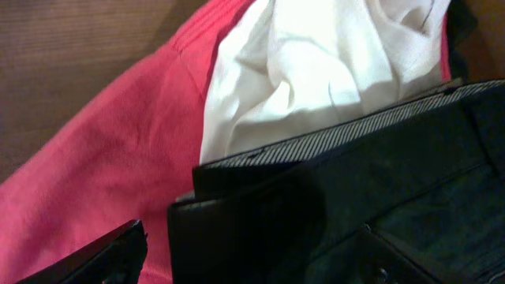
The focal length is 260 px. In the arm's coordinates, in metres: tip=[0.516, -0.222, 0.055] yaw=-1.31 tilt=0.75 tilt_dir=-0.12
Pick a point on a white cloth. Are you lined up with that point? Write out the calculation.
White cloth: pixel (323, 59)
Where the gripper would land if it went straight down: (235, 230)
Error right in the image ≈ 0.048 m
Error up in the image ≈ 0.092 m
Image right, in the arm's axes = (cos(yaw), sin(yaw)) = (cos(-1.31), sin(-1.31)) = (0.258, -0.966)
Image up, in the arm's axes = (-sin(yaw), cos(yaw)) = (0.966, 0.258)
Move = error right × image right + error up × image up = 0.048 × (0.258, -0.966) + 0.092 × (0.966, 0.258) = (0.101, -0.023) m
Goal = tip + move = (0.516, -0.222) + (0.101, -0.023) = (0.617, -0.245) m
Length of the move = √(0.101² + (-0.023)²) = 0.104 m
Lined up (within 0.02 m)? 0.104 ≥ 0.02, so no
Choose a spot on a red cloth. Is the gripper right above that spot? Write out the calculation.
Red cloth: pixel (104, 177)
Where the gripper would land if it went straight down: (235, 230)
Error right in the image ≈ -0.060 m
Error up in the image ≈ 0.023 m
Image right, in the arm's axes = (cos(yaw), sin(yaw)) = (cos(-1.31), sin(-1.31)) = (0.258, -0.966)
Image up, in the arm's axes = (-sin(yaw), cos(yaw)) = (0.966, 0.258)
Move = error right × image right + error up × image up = -0.060 × (0.258, -0.966) + 0.023 × (0.966, 0.258) = (0.007, 0.064) m
Goal = tip + move = (0.516, -0.222) + (0.007, 0.064) = (0.523, -0.158) m
Length of the move = √(0.007² + 0.064²) = 0.064 m
Lined up (within 0.02 m)? 0.064 ≥ 0.02, so no
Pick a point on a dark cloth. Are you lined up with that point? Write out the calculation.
Dark cloth: pixel (409, 180)
Where the gripper would land if it went straight down: (235, 230)
Error right in the image ≈ 0.099 m
Error up in the image ≈ 0.024 m
Image right, in the arm's axes = (cos(yaw), sin(yaw)) = (cos(-1.31), sin(-1.31)) = (0.258, -0.966)
Image up, in the arm's axes = (-sin(yaw), cos(yaw)) = (0.966, 0.258)
Move = error right × image right + error up × image up = 0.099 × (0.258, -0.966) + 0.024 × (0.966, 0.258) = (0.049, -0.089) m
Goal = tip + move = (0.516, -0.222) + (0.049, -0.089) = (0.565, -0.311) m
Length of the move = √(0.049² + (-0.089)²) = 0.102 m
Lined up (within 0.02 m)? 0.102 ≥ 0.02, so no
